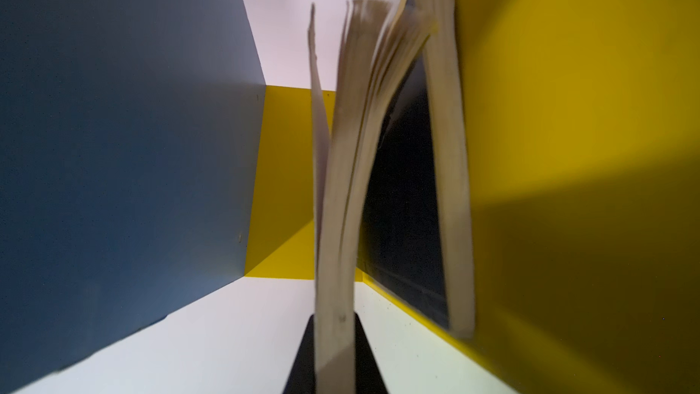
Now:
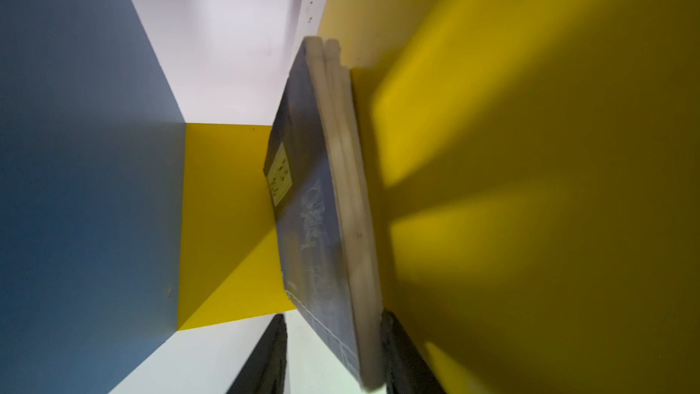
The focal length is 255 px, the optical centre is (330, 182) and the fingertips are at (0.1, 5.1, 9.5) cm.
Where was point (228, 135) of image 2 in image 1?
[302, 100]
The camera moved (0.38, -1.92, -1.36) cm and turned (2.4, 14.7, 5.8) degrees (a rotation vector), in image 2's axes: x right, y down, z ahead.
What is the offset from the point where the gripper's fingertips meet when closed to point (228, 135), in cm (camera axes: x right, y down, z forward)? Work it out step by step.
Same point in image 1: (302, 100)
Lens distortion: small, but non-square pixels can throw off triangulation
Depth ~ 29.9 cm
Right of the camera ~ -12.0 cm
Down from the camera ~ -5.2 cm
Offset = (right, down, depth) - fingertips = (-12.0, -5.2, 29.9) - (0.1, 5.1, 9.5) = (-12.1, -10.3, 20.4) cm
Between the fingers? no
